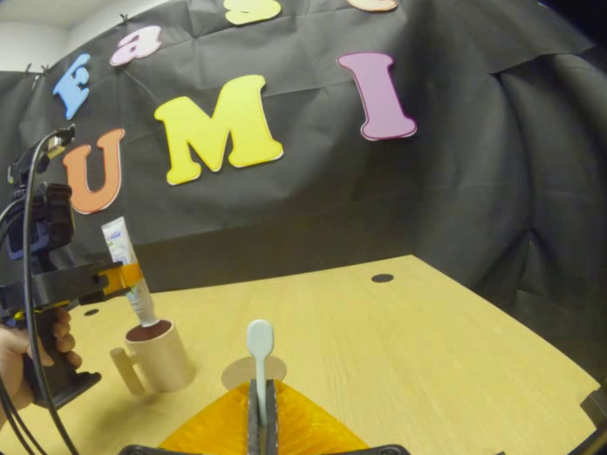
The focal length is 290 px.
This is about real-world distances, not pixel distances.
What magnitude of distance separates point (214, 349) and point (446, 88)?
0.91 metres

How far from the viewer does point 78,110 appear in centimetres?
77.2

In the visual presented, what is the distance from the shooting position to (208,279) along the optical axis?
77.6 centimetres

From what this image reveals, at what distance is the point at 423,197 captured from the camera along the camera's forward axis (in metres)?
0.69

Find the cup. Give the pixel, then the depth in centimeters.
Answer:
(158, 356), 27.6 centimeters

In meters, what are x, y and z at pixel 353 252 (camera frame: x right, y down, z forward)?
(0.136, 0.073, 0.743)

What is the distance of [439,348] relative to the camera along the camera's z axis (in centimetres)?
31.2

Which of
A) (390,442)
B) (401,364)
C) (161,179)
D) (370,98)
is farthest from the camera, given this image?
(161,179)

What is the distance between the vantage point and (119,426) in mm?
194

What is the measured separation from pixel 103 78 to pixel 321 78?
0.86 m

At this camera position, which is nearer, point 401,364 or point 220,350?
point 401,364

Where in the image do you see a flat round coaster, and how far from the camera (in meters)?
(240, 370), 0.333 meters

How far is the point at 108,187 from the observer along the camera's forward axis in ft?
2.53

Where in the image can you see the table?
(447, 355)

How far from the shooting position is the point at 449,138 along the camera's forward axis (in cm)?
64.7

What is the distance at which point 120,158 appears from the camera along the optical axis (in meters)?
0.76

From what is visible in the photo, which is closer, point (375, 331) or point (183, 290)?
point (375, 331)

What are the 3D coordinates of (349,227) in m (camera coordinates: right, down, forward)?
(0.120, 0.000, 0.727)

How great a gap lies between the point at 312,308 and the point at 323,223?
282 millimetres

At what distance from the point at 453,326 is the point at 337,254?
421 millimetres
